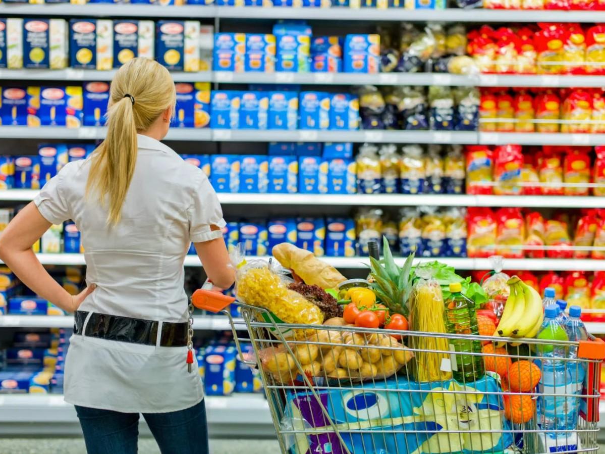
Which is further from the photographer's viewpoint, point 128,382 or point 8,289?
point 8,289

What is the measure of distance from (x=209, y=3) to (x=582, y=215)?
2.21 meters

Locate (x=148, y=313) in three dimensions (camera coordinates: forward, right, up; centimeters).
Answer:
(158, -35, -20)

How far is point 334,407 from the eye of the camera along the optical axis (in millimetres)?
1497

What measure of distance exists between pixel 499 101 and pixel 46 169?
2312mm

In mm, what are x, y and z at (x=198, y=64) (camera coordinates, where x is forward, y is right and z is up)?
(3411, -508, 793)

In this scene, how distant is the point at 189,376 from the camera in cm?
164

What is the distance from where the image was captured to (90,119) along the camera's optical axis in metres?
3.45

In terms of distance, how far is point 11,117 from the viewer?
11.4 feet

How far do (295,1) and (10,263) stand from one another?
224cm

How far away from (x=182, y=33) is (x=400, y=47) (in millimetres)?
1105

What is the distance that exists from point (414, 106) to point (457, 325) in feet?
6.82

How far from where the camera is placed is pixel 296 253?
6.27 feet

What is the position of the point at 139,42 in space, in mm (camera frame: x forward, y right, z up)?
(3394, -793, 899)

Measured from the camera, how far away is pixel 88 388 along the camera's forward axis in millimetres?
1566

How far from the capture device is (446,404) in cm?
152

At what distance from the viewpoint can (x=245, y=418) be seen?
3425mm

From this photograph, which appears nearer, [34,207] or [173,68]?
[34,207]

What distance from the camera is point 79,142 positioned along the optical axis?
3.80 meters

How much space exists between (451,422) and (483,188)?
2167 mm

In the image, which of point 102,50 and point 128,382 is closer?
point 128,382
